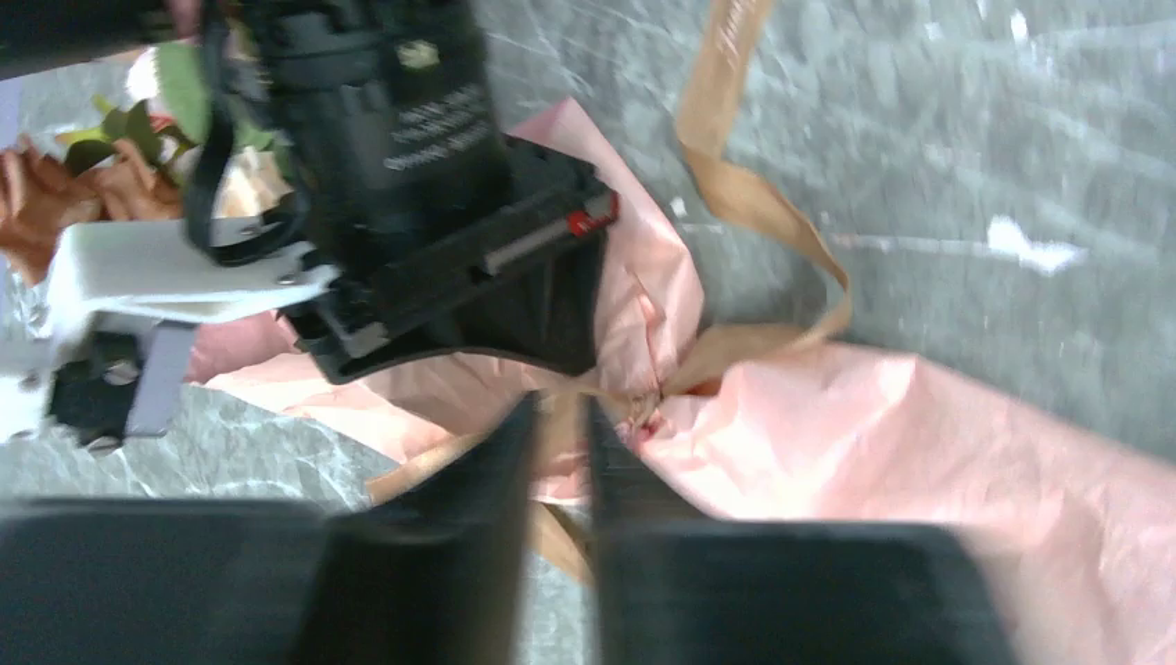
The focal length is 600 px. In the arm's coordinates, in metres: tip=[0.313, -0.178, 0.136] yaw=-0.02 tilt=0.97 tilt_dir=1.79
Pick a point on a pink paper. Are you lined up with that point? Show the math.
Pink paper: pixel (843, 432)
Going straight down, the gripper lands at: (653, 389)
Error right in the image: about 0.070 m
Error up in the image: about -0.014 m
Image right, in the arm's axes = (cos(yaw), sin(yaw)) = (cos(-0.02), sin(-0.02)) = (1.000, -0.020)
Image up, in the arm's axes = (-sin(yaw), cos(yaw)) = (0.020, 1.000)
Move = error right * image right + error up * image up = 0.070 * (1.000, -0.020) + (-0.014) * (0.020, 1.000) = (0.070, -0.015) m
Goal = tip + move = (0.313, -0.178) + (0.070, -0.015) = (0.383, -0.193) m
Length of the move = sqrt(0.070^2 + (-0.015)^2) = 0.072 m
Lined up (within 0.02 m)? 0.072 >= 0.02, so no
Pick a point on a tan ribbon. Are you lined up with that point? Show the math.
Tan ribbon: pixel (749, 204)
Going straight down, the gripper lands at: (653, 389)
Error right in the image: about 0.036 m
Error up in the image: about 0.076 m
Image right, in the arm's axes = (cos(yaw), sin(yaw)) = (cos(-0.02), sin(-0.02)) = (1.000, -0.020)
Image up, in the arm's axes = (-sin(yaw), cos(yaw)) = (0.020, 1.000)
Move = error right * image right + error up * image up = 0.036 * (1.000, -0.020) + 0.076 * (0.020, 1.000) = (0.038, 0.075) m
Goal = tip + move = (0.313, -0.178) + (0.038, 0.075) = (0.351, -0.103) m
Length of the move = sqrt(0.038^2 + 0.075^2) = 0.084 m
Lined up (within 0.02 m)? 0.084 >= 0.02, so no
